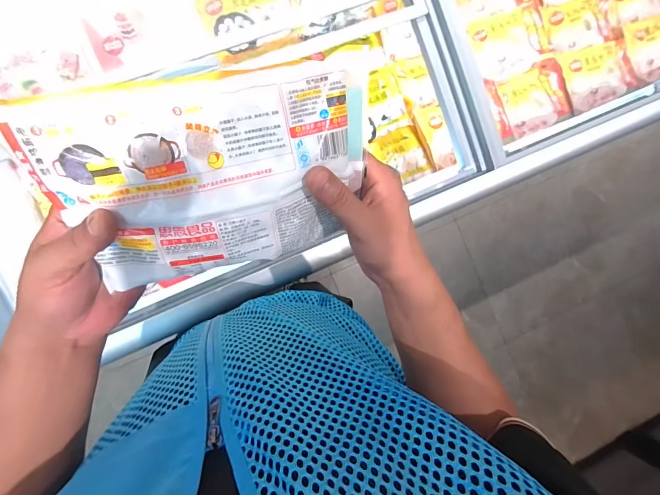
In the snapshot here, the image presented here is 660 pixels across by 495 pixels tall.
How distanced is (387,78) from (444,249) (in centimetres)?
79.4

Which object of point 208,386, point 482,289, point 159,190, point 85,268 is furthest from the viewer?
point 482,289

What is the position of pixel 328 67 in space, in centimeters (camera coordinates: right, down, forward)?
(-0.1, -12.5, 23.5)

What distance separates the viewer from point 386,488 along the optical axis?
0.194 meters

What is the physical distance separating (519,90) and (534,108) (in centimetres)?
6.4

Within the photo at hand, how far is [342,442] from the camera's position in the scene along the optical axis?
22.2cm

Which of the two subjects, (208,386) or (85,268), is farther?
(208,386)

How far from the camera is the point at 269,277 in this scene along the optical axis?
59.5cm

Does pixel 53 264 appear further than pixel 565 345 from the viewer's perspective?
No

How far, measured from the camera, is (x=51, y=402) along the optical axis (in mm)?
276

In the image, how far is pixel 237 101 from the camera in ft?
0.728

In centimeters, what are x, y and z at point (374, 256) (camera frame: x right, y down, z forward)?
(3.6, 0.7, 27.7)

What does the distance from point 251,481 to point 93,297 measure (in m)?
0.182

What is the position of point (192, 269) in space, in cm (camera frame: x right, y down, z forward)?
(-10.8, 1.7, 27.2)

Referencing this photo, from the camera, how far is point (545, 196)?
163.8cm

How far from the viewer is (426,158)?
0.906 m

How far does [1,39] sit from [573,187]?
207.6 centimetres

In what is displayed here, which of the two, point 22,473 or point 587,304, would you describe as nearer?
point 22,473

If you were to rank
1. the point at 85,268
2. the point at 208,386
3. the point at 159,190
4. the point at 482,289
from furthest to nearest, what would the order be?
the point at 482,289 > the point at 208,386 > the point at 85,268 > the point at 159,190

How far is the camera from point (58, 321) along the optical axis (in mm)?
252

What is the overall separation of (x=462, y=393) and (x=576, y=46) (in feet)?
3.552

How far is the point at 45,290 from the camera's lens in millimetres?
236

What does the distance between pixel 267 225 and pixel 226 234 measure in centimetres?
3.1
